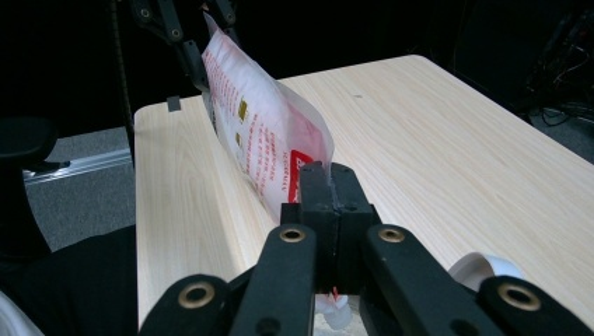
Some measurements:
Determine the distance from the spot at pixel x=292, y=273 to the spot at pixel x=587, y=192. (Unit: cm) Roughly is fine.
About 50 cm
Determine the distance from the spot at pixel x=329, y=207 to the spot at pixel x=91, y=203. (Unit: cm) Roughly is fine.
About 133 cm
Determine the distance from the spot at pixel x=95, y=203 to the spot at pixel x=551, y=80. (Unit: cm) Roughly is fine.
About 213 cm
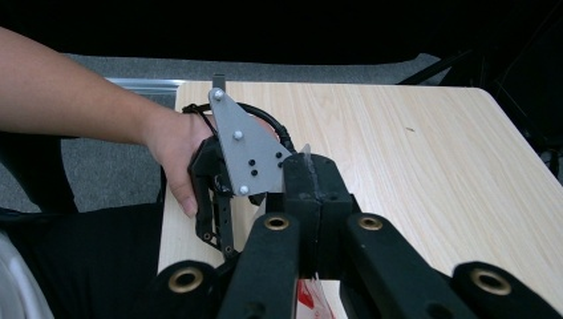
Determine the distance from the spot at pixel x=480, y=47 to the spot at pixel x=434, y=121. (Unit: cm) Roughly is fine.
About 104 cm
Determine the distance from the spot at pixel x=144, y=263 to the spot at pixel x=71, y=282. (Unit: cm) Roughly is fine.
About 8 cm
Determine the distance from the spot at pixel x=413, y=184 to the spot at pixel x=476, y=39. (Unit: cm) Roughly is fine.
About 123 cm
